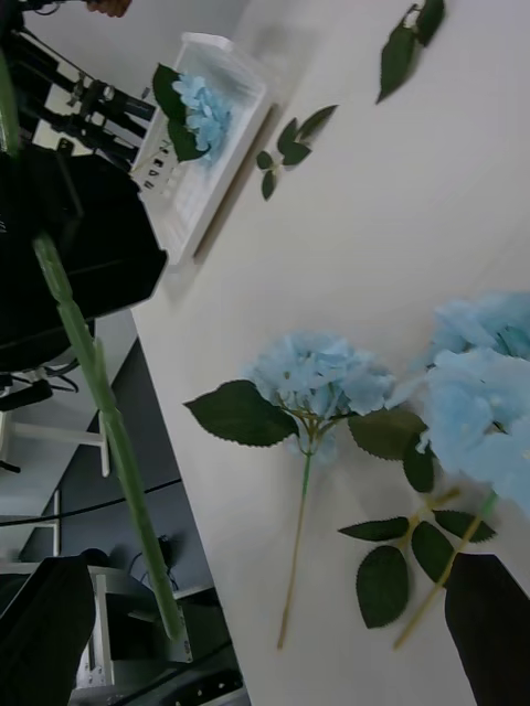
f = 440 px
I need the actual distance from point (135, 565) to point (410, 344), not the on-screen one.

250.3 cm

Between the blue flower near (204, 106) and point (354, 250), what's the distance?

48.6 cm

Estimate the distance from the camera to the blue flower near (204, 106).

77.1 cm

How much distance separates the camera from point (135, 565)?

242.6 cm

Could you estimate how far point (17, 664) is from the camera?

7.4 cm

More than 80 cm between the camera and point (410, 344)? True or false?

false

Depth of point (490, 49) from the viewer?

39.6 cm

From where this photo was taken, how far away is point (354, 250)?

47.7 cm

